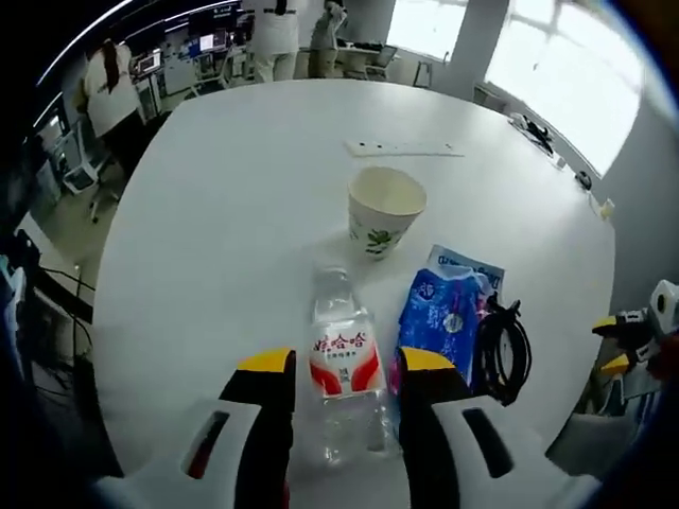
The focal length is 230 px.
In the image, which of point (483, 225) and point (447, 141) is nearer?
point (483, 225)

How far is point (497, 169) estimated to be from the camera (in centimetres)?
44.2

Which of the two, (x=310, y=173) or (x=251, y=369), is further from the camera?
(x=310, y=173)

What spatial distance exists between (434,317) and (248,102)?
0.66 meters

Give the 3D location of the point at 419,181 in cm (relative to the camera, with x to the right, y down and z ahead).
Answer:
(11.9, -11.6, 33.9)

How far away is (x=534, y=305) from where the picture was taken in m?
0.24

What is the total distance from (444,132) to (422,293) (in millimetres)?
508

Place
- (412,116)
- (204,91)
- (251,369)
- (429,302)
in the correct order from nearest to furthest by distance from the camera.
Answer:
1. (251,369)
2. (429,302)
3. (412,116)
4. (204,91)

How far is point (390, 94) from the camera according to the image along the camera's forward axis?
24.76 inches

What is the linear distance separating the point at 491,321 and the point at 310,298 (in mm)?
188

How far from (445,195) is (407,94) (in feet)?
2.03

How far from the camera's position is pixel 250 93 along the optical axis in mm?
523

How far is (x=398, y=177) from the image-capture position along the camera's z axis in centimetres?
20.7

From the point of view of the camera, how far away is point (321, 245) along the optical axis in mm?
244

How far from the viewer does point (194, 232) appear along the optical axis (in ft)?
0.76

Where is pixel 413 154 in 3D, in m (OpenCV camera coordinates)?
(0.128, -0.190, 0.389)

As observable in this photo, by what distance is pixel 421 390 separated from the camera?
2.59 inches

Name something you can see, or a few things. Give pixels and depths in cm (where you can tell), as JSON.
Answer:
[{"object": "blue pack", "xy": [444, 315], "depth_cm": 18.9}, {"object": "clear water bottle", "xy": [343, 366]}, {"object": "black cable", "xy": [505, 346]}, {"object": "paper cup", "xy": [385, 209]}]
